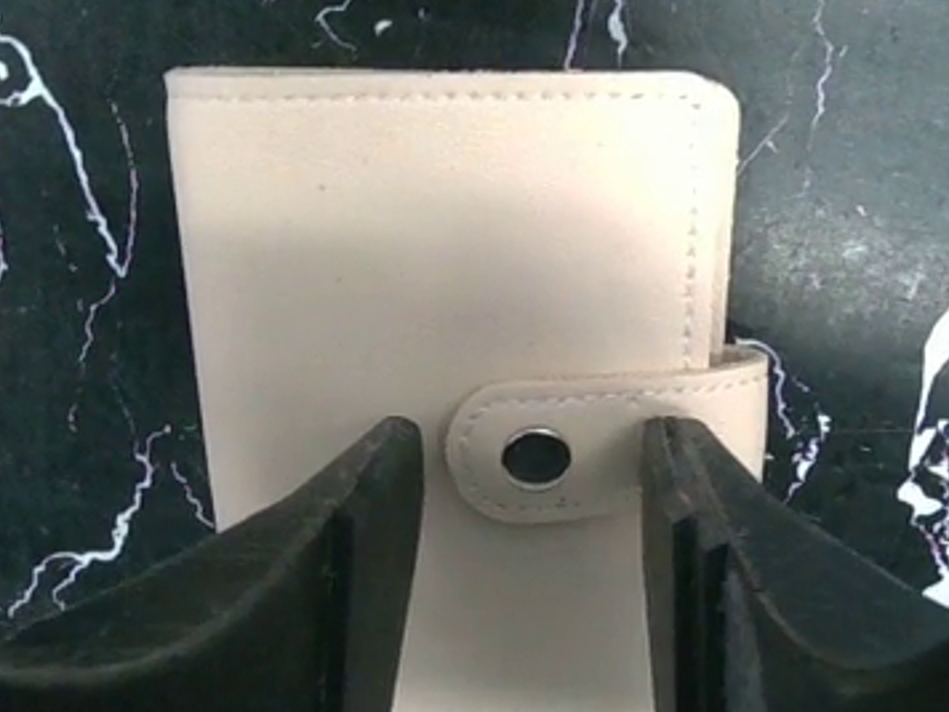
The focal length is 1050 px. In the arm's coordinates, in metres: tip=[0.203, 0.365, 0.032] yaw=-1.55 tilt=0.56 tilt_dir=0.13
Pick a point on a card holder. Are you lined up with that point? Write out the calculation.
Card holder: at (483, 257)
Spot straight below the gripper: (531, 437)
Gap right in the picture ≈ -0.006 m
Gap up in the picture ≈ 0.026 m
Picture right, in the arm's axes = (cos(yaw), sin(yaw)) = (cos(-1.55), sin(-1.55)) = (0.021, -1.000)
Picture up, in the arm's axes = (-sin(yaw), cos(yaw)) = (1.000, 0.021)
Move = gap right · picture right + gap up · picture up = -0.006 · (0.021, -1.000) + 0.026 · (1.000, 0.021) = (0.026, 0.007) m
Target = tip + move = (0.203, 0.365) + (0.026, 0.007) = (0.229, 0.372) m
Length of the move = √(0.026² + 0.007²) = 0.027 m
Lined up (within 0.02 m)? 0.027 ≥ 0.02, so no
